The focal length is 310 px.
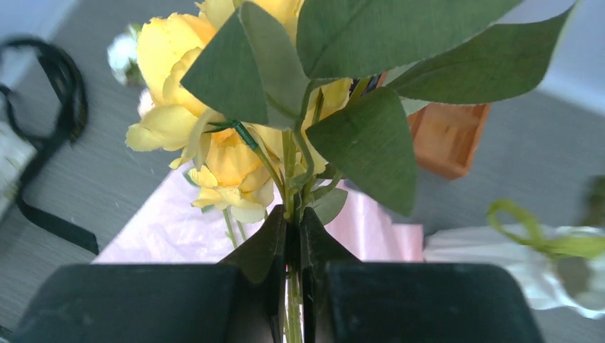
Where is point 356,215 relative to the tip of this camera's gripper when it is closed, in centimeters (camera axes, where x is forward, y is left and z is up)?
(22.7, -7.3, -3.1)

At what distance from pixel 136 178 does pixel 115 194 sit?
0.040m

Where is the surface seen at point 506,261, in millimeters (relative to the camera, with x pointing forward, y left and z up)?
(280, -191, -79)

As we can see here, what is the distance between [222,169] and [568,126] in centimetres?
63.4

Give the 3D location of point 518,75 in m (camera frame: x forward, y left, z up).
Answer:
(0.088, -0.063, 0.029)

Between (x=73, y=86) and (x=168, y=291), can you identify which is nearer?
(x=168, y=291)

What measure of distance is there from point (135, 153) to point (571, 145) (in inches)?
28.40

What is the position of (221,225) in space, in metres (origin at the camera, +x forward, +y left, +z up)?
(0.472, 0.118, -0.076)

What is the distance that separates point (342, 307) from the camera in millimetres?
31

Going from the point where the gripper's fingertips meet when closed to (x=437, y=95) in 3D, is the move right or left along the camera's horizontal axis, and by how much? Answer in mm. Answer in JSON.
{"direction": "right", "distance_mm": 47}

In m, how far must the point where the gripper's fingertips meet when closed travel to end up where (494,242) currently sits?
0.253

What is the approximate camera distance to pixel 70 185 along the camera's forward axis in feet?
1.579

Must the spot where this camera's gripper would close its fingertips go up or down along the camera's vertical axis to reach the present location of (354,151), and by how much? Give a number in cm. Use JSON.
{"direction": "up", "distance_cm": 2.5}

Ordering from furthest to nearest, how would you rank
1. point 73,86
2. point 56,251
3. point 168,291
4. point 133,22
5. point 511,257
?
point 133,22
point 73,86
point 56,251
point 511,257
point 168,291

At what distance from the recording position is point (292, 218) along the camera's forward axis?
0.406 feet

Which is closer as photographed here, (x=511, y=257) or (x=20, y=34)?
(x=511, y=257)

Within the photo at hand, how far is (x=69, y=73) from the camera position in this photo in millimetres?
509

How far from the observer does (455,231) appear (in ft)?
1.330

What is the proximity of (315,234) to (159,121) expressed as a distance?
0.063m

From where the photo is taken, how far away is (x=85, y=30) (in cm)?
54.4

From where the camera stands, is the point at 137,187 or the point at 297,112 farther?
the point at 137,187

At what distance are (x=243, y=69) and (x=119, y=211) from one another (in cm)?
48.2

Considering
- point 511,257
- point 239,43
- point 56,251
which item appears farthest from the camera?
point 56,251

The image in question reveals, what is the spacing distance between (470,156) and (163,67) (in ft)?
1.529

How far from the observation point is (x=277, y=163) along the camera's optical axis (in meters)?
0.117

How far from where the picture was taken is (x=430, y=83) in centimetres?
9.7

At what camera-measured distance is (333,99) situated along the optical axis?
103 mm
